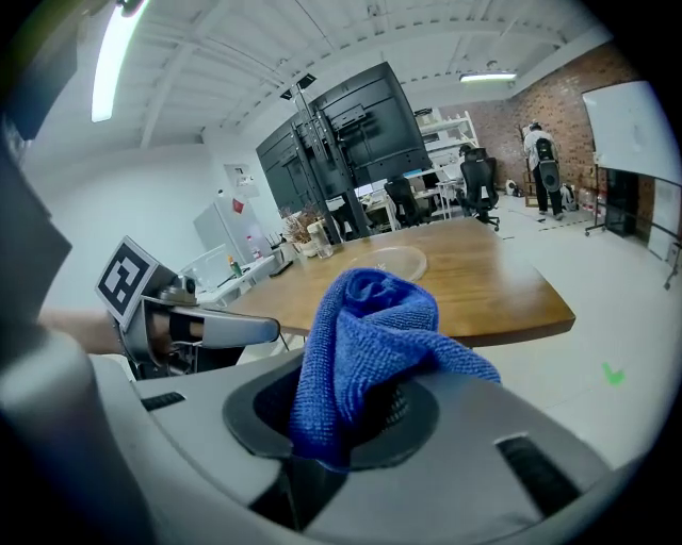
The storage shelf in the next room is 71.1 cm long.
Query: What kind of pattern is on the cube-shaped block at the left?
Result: A black and white square marker
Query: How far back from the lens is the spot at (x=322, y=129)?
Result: 73.9 cm.
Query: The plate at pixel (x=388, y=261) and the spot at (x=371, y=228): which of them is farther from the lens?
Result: The spot at (x=371, y=228).
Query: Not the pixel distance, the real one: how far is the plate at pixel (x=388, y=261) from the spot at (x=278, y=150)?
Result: 122.2 cm.
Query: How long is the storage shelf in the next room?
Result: The storage shelf in the next room is 71.1 cm long.
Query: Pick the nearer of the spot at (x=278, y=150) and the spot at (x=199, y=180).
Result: The spot at (x=278, y=150).
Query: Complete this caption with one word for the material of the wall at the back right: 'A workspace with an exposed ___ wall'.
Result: Brick
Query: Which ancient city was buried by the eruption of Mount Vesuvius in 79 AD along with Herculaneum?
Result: Pompeii was buried along with Herculaneum by the eruption of Mount Vesuvius.
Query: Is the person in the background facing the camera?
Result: No, their back is turned.
